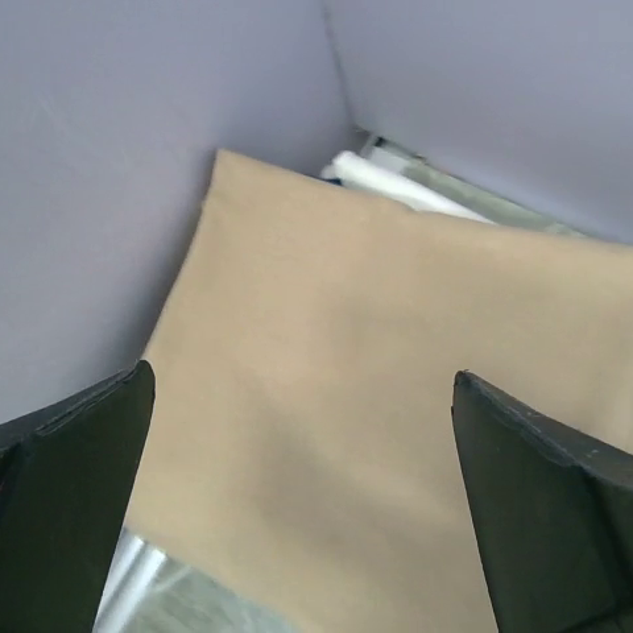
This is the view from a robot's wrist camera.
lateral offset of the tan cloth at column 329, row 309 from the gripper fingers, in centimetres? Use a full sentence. Taken left-right from the claw, the tan cloth is located 0.8 cm right.
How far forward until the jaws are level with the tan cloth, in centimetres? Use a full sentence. Moving straight along its axis, the tool tip reaches the level of the tan cloth after 9.1 cm.
